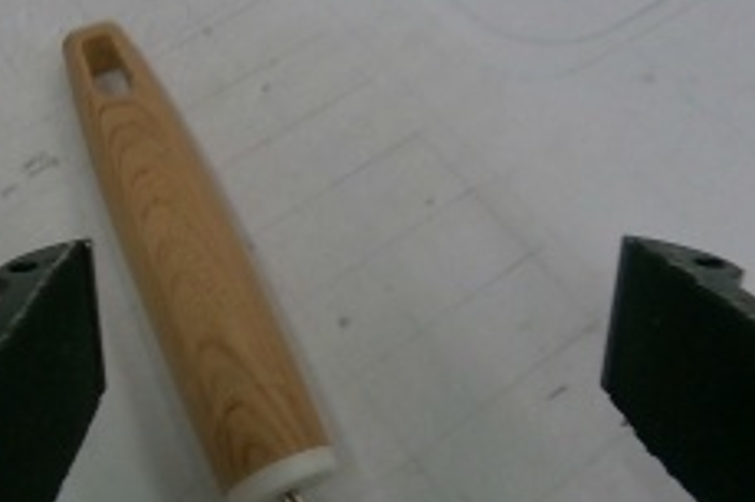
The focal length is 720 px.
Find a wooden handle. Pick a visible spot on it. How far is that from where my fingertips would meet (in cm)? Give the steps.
Where the fingertips would meet: pixel (334, 293), depth: about 11.2 cm
Wooden handle: pixel (237, 378), depth: about 12.6 cm
Forward = object depth - fingertip depth = 12.6 - 11.2 = 1.4 cm
Right of the fingertips: about -1.6 cm
Down from the fingertips: about 1.6 cm
Total distance = sqrt(forward^2 + right^2 + down^2) = sqrt(1.4^2 + (-1.6)^2 + 1.6^2) = 2.7 cm
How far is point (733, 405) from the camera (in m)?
0.078
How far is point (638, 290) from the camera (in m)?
0.095
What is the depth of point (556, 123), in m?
0.170
